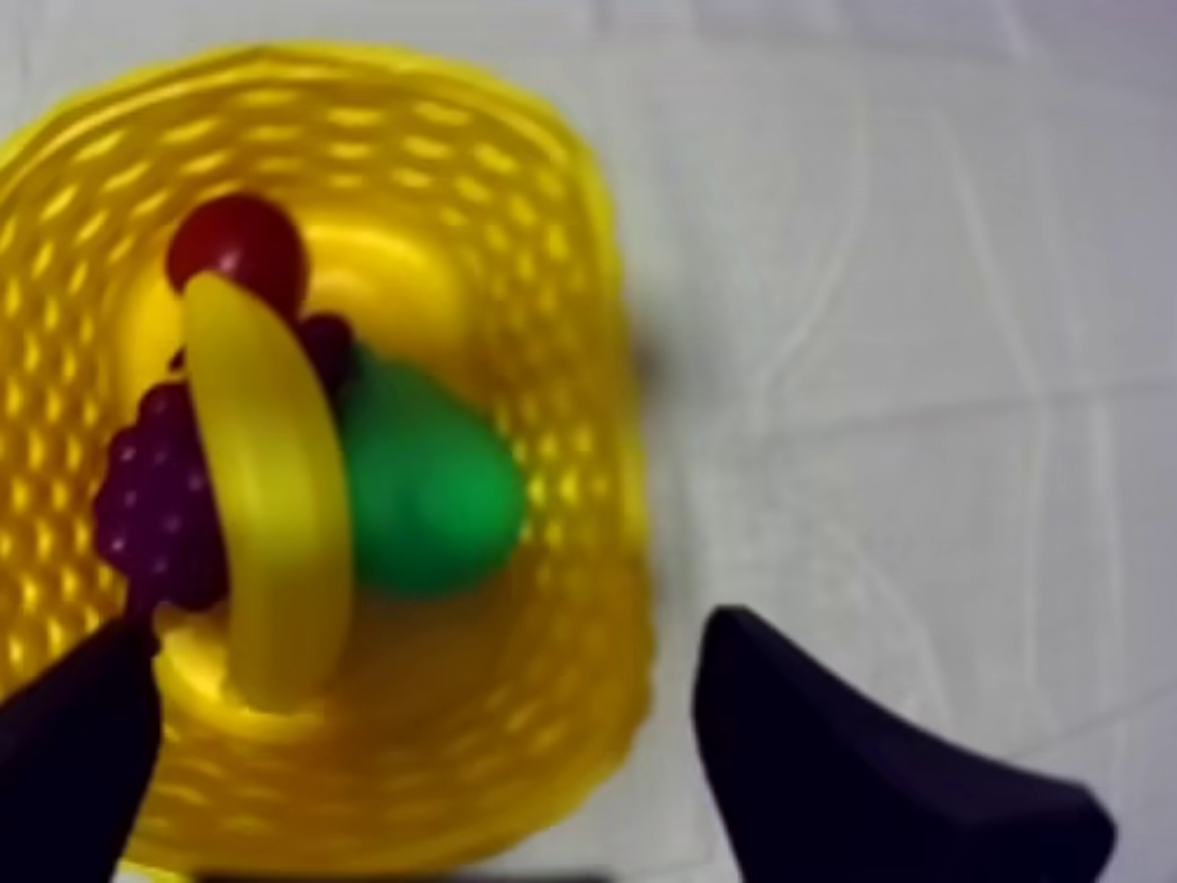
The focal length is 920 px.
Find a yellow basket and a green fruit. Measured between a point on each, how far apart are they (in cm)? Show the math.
Yellow basket: at (466, 731), depth ≈ 27.5 cm
Green fruit: at (428, 461), depth ≈ 27.4 cm
Gap in the image plane ≈ 8.5 cm
Depth gap = 27.5 − 27.4 = 0.1 cm
Total distance = √(gap in the image plane² + depth gap²) = √(8.5² + 0.1²) = 8.5 cm
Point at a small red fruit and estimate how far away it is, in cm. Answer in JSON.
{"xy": [236, 238], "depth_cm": 28.4}
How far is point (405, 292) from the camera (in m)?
0.330
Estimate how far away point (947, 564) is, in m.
0.351
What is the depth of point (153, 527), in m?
0.270
